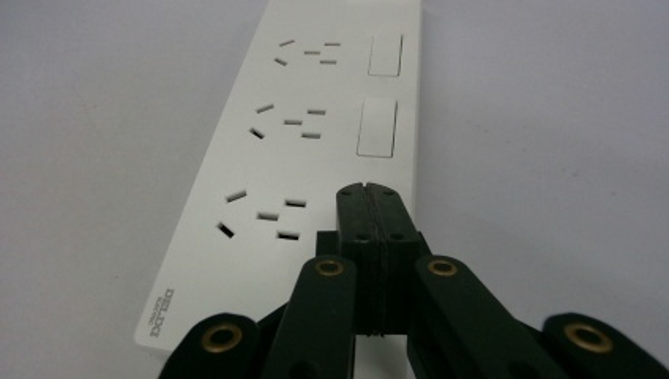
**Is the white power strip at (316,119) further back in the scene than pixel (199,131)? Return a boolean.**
False

